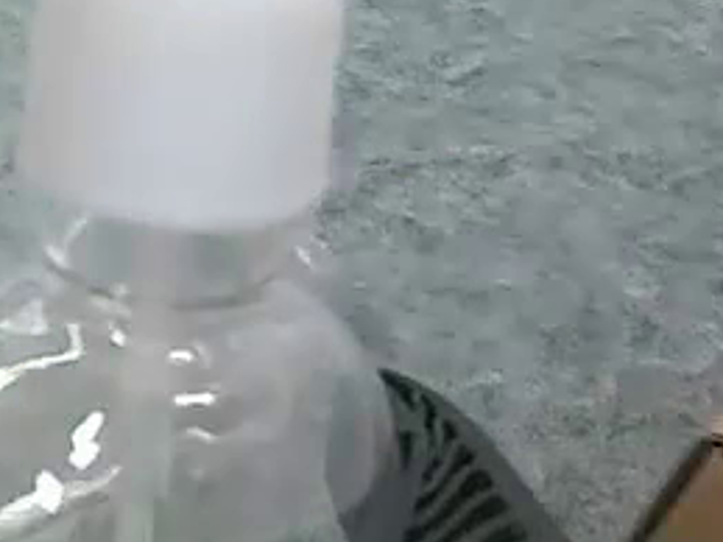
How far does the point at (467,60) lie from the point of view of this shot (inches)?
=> roughly 13.9 inches
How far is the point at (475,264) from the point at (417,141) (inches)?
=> roughly 1.6 inches
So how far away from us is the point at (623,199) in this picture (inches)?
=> roughly 13.1 inches
